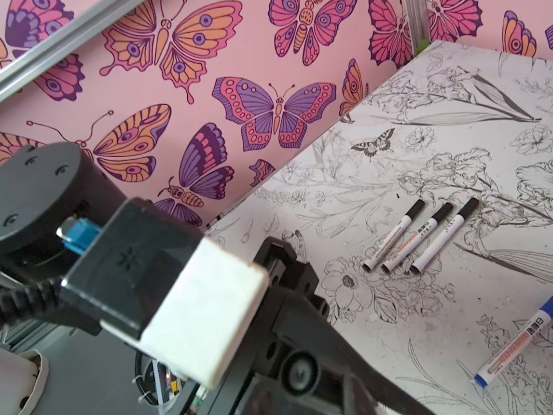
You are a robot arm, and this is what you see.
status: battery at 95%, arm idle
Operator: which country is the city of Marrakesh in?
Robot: Marrakesh is in Morocco.
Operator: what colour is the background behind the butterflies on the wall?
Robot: Pink
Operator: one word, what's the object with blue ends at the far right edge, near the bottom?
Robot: Marker
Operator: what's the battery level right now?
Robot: 95%
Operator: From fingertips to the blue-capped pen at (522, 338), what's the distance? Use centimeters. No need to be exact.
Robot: 35
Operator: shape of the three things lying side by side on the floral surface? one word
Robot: Cylindrical
